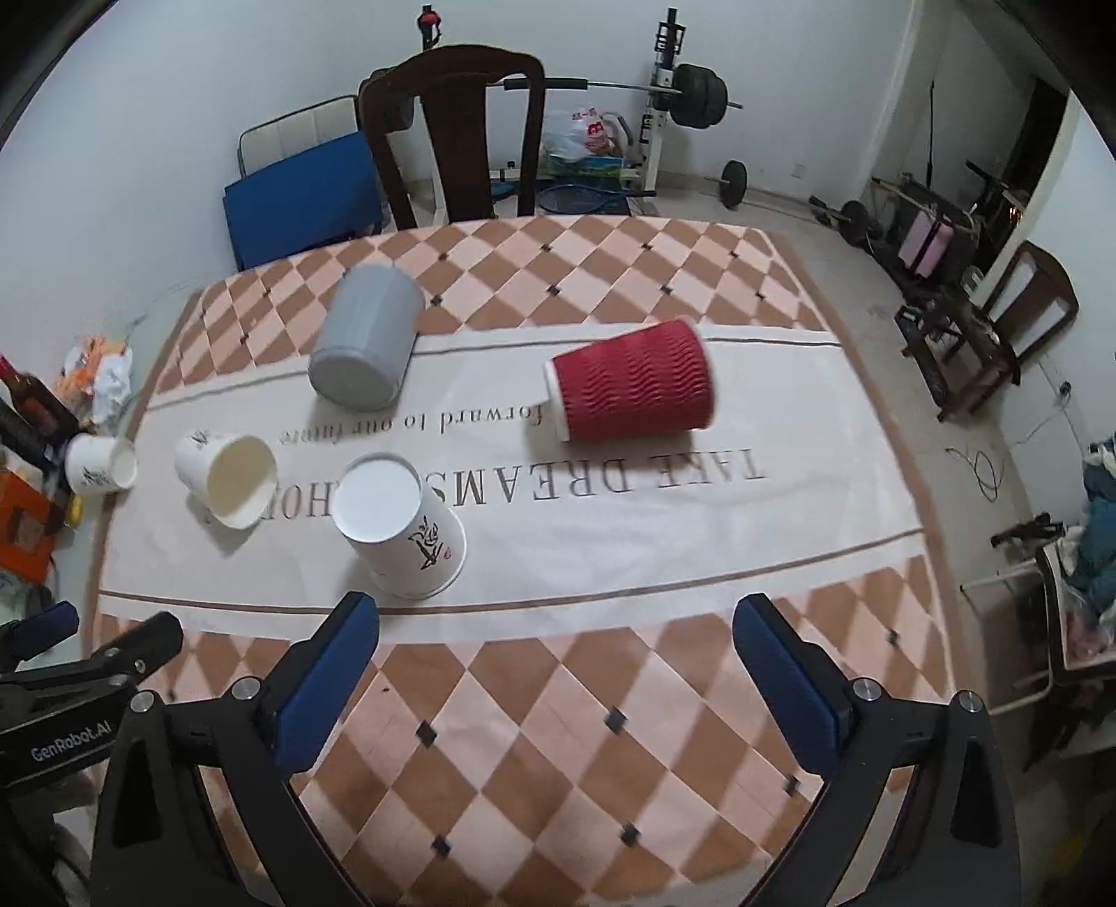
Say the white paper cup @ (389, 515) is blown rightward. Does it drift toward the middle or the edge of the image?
the middle
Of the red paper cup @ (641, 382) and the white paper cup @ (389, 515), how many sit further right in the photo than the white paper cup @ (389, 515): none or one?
one
